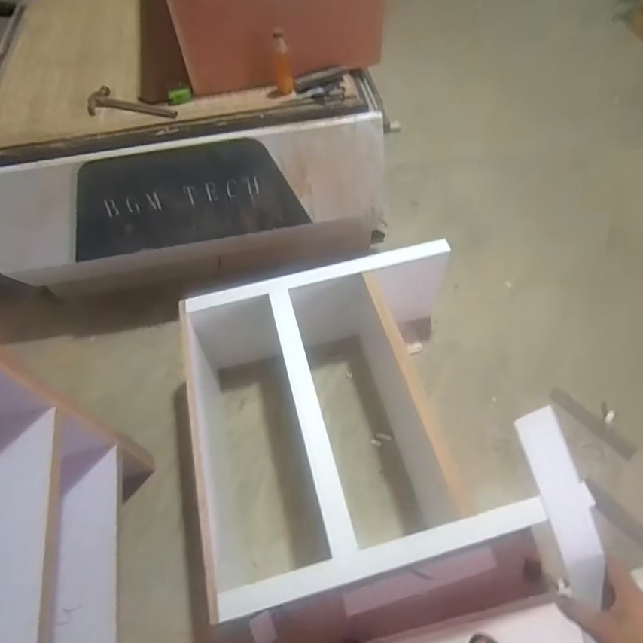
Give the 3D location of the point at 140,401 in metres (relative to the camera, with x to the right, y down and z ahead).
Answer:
(-0.681, 0.302, 1.611)

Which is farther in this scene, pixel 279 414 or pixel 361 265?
pixel 279 414

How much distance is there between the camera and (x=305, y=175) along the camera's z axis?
1426mm

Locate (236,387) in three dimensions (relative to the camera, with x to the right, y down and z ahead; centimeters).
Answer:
(-31.2, 24.0, 156.3)

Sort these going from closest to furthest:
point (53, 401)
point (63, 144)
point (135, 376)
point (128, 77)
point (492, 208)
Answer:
point (53, 401) → point (63, 144) → point (128, 77) → point (135, 376) → point (492, 208)

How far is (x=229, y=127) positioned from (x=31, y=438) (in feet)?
3.293

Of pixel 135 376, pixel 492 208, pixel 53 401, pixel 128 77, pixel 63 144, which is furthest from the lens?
pixel 492 208

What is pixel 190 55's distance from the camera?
1255 millimetres

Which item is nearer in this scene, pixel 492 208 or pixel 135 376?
pixel 135 376

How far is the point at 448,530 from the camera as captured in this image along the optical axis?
98.1 cm

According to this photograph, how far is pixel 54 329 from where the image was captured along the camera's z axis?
195.0 cm

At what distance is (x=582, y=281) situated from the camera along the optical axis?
1951 millimetres

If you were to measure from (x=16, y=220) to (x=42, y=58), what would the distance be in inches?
22.99

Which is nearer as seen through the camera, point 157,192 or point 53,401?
point 53,401

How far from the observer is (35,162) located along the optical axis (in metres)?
1.235

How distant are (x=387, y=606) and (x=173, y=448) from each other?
0.862 meters

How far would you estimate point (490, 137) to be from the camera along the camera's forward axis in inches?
93.70

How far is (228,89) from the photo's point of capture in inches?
52.94

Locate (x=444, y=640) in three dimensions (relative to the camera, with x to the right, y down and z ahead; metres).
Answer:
(0.320, 0.830, 1.115)

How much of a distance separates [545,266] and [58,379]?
2151 mm

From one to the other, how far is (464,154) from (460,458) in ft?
5.721

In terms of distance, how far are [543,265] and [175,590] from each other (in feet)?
6.485

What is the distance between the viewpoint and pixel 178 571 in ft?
4.337
